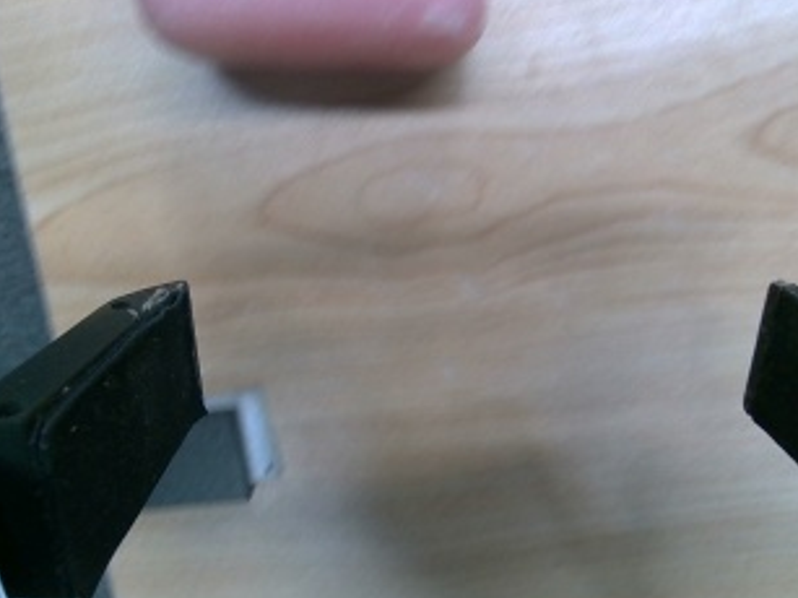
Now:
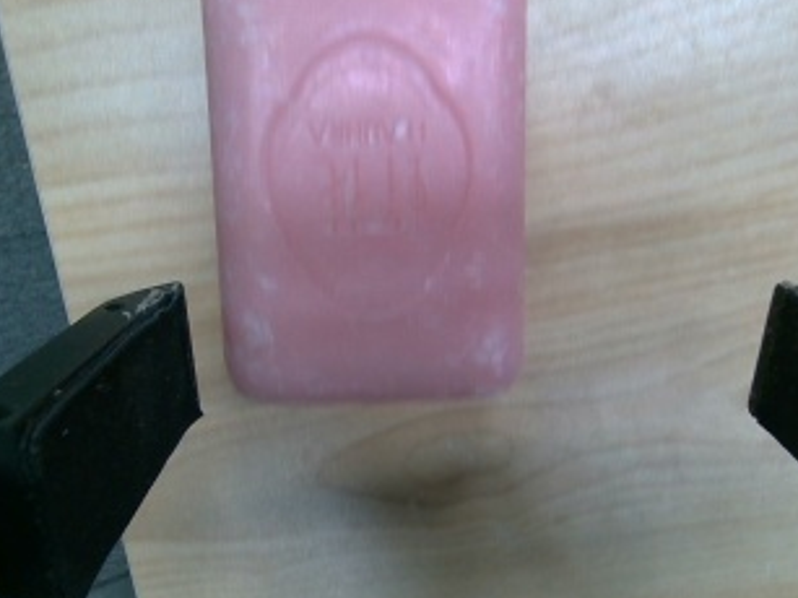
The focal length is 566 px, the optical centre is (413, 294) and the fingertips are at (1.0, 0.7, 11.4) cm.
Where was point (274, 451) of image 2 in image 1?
[209, 178]
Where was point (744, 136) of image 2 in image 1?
out of view
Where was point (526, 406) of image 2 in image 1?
[497, 136]
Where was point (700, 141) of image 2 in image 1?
out of view
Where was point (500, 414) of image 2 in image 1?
[467, 142]
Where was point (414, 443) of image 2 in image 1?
[371, 173]
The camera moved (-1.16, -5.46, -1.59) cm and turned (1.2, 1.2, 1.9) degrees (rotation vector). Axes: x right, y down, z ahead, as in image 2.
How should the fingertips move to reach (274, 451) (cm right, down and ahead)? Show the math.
In image 1: (209, 178)
Lens distortion: small
Corrected for the turn = (209, 178) rotated by (-1.2, -1.2, -1.9) degrees = (193, 196)
Parallax in y = 196 - 451 = -255 px
Pixels from centre = 196 - 294 = -98 px
Depth = (focal length · move down - pixels from centre · move ahead) / parallax = (566 · (-5.46) - (-98) · (-1.59)) / (-255) = (-3090.36 - 155.82) / (-255) = -3246.18 / (-255) = 12.7 cm
Right of the camera = (x - centre x) · depth / focal length = (274 - 413) · 12.7 / 566 = -3.1 cm
Down from the camera = (y - centre y) · depth / focal length = (451 - 294) · 12.7 / 566 = 3.5 cm
Offset = (right, down, depth) - fingertips = (-3.1, 3.5, 12.7) - (1.0, 0.7, 11.4) = (-4.1, 2.8, 1.3) cm
Between the fingers? no
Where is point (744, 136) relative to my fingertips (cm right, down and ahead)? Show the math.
In image 1: out of view, so can't triangulate
Estimated depth ≈ 11.9 cm
Right of the camera = (x - centre x) · depth / focal length = (744 - 413) · 11.9 / 566 = 7.0 cm
Down from the camera = (y - centre y) · depth / focal length = (136 - 294) · 11.9 / 566 = -3.3 cm
Offset = (right, down, depth) - fingertips = (7.0, -3.3, 11.9) - (1.0, 0.7, 11.4) = (6.0, -4.0, 0.5) cm
Between the fingers? no
